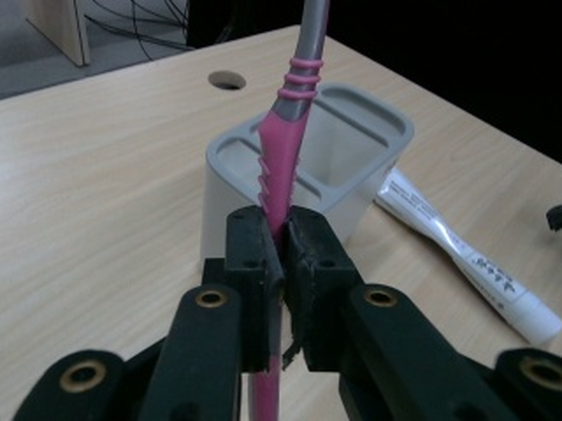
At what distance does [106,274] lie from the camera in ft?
0.864

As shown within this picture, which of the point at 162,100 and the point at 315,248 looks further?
the point at 162,100

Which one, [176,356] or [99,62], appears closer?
[176,356]

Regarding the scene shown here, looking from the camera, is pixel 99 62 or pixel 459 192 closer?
pixel 459 192

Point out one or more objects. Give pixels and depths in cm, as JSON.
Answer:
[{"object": "slim plastic toothbrush", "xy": [281, 149], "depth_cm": 9.2}]

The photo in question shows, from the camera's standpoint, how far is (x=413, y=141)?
47.7 cm

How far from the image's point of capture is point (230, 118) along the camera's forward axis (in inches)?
16.90

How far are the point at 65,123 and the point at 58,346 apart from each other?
23.4 cm

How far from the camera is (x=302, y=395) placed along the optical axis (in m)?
0.245

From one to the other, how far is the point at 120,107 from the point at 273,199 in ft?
1.193

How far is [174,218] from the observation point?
1.029 ft

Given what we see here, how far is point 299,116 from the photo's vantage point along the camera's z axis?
91 millimetres

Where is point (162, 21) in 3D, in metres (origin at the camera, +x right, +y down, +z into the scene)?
(-0.601, -0.957, 1.863)

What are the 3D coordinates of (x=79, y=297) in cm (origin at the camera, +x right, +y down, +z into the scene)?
(-13.8, 6.0, 24.7)

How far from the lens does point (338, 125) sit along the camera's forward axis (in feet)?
0.915

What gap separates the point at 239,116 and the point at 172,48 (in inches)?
58.86

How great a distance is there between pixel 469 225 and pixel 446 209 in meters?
0.026

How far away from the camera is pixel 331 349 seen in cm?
8.0
